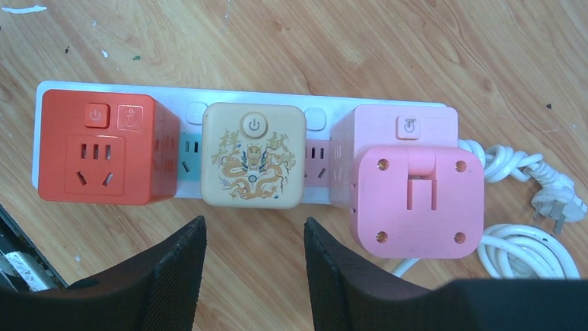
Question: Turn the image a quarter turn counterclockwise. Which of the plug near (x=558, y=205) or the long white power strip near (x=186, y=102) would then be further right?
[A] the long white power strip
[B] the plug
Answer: B

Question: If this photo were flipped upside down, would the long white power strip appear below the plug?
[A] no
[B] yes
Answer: B

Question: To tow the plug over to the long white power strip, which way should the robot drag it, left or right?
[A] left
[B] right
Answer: A

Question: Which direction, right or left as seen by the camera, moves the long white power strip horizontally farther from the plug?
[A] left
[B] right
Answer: A

